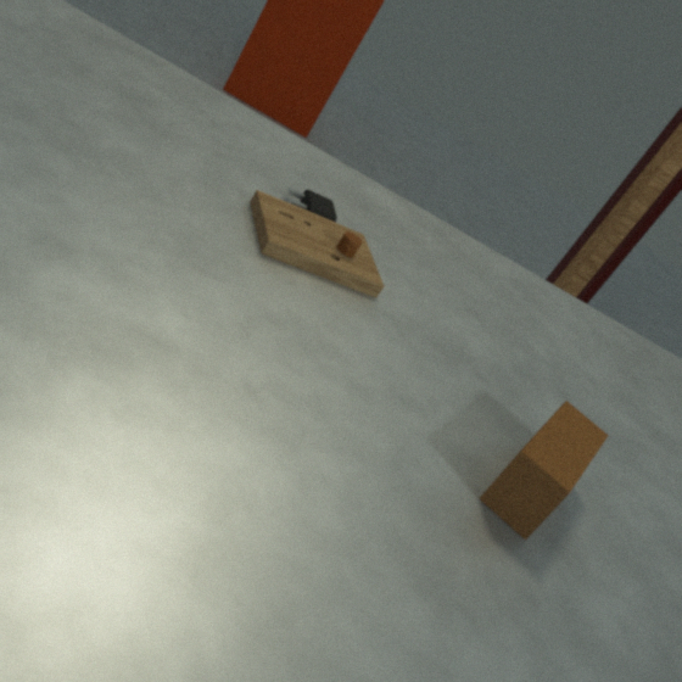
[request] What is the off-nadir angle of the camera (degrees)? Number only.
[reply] 63
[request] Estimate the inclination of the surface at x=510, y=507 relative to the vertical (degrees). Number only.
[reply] 0
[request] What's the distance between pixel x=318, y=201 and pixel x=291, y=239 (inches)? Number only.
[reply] 4
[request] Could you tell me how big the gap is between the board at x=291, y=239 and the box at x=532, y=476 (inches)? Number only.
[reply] 7
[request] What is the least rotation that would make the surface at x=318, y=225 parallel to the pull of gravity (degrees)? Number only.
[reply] 90
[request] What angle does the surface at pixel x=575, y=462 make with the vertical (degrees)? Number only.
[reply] 90
